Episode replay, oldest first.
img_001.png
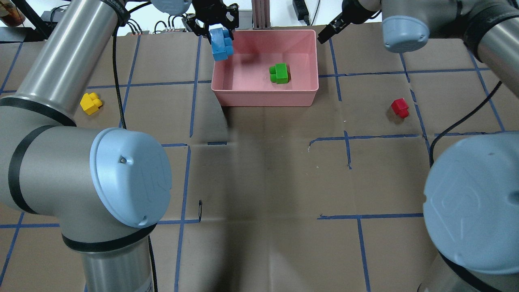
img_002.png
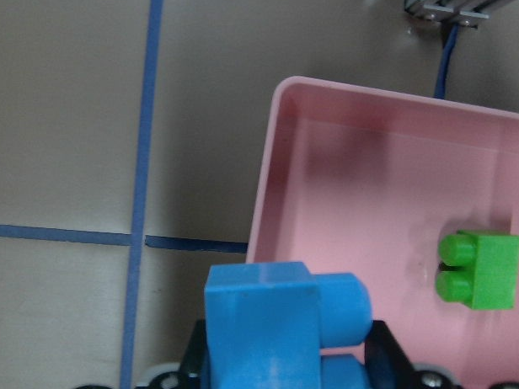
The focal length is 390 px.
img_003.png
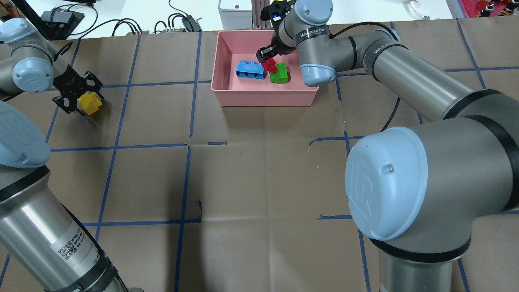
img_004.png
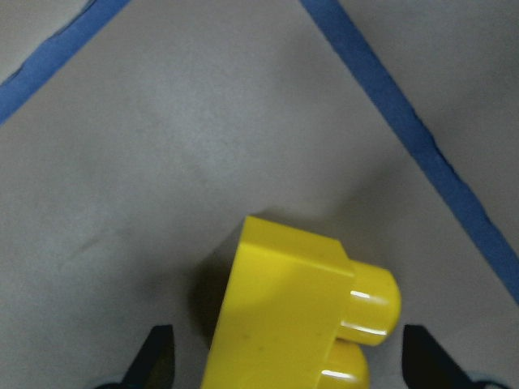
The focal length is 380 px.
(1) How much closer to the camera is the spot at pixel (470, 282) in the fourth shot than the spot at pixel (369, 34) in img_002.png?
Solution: 18.4 cm.
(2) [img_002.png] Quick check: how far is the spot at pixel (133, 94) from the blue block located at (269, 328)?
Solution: 25.0 cm.
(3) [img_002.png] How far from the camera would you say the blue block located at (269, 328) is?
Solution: 13.2 cm.
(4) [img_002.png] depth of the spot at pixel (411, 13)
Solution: 32.5 cm.
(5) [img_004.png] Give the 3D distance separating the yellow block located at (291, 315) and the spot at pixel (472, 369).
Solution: 9.1 cm.
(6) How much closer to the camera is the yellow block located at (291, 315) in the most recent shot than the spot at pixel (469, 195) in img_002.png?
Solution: 23.0 cm.
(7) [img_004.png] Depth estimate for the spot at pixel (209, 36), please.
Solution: 12.9 cm.
